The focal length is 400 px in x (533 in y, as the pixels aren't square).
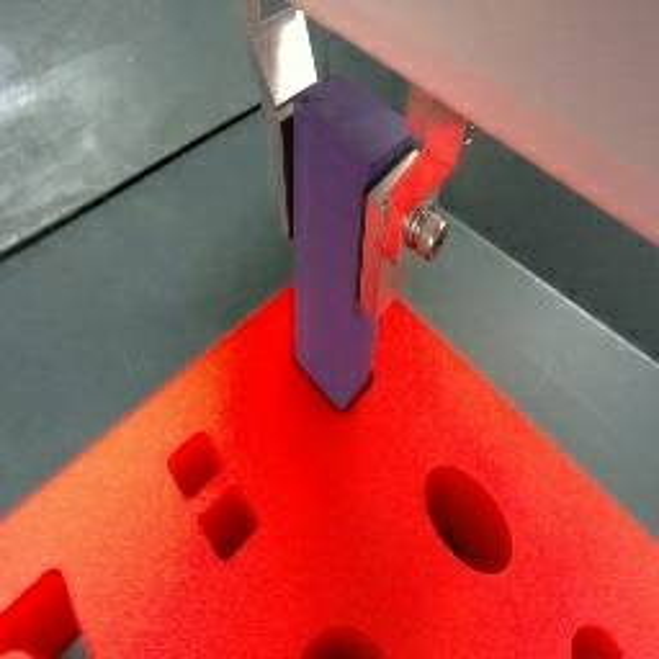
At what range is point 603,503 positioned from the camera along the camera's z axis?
6.42 inches

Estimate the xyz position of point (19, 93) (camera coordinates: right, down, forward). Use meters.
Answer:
(-0.230, -0.134, 0.302)

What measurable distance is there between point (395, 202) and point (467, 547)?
0.436 feet

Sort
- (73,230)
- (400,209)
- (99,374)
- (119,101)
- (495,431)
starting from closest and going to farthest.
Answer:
(400,209) → (495,431) → (99,374) → (73,230) → (119,101)

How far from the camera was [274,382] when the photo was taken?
189 mm

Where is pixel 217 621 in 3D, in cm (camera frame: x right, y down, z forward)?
(-3.7, 7.7, 14.0)

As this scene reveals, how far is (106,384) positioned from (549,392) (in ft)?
0.90

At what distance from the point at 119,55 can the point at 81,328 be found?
7.50 inches

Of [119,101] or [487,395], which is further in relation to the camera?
[119,101]

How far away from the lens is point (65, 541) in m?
0.15

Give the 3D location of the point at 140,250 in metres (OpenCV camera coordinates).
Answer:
(-0.138, -0.045, 0.305)

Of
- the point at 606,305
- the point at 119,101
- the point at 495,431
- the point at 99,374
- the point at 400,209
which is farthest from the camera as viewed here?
the point at 119,101

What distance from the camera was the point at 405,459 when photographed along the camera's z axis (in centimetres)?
17.1

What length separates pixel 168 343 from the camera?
26.3 cm

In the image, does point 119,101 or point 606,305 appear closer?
point 606,305

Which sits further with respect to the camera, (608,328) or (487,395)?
(608,328)

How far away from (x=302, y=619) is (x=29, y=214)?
0.997ft

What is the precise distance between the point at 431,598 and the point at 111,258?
0.28 meters

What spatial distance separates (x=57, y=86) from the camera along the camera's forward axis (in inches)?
12.42

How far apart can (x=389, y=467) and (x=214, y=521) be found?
0.246 ft

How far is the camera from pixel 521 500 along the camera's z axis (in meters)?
0.16

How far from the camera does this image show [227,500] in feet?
0.55

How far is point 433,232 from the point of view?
4.23 inches
